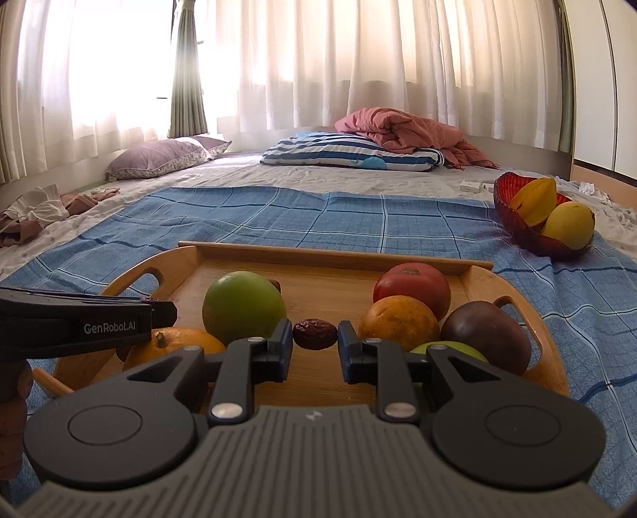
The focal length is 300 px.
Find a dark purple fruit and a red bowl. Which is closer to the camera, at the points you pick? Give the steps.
Dark purple fruit: pixel (310, 333), depth ≈ 12.7 cm
Red bowl: pixel (507, 186), depth ≈ 45.7 cm
Compare the depths: 12.7 < 45.7
Closer to the camera: dark purple fruit
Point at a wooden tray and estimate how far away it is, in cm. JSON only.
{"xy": [326, 285], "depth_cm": 29.0}
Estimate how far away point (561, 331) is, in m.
0.201
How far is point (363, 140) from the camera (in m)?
1.070
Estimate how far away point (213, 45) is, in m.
1.375
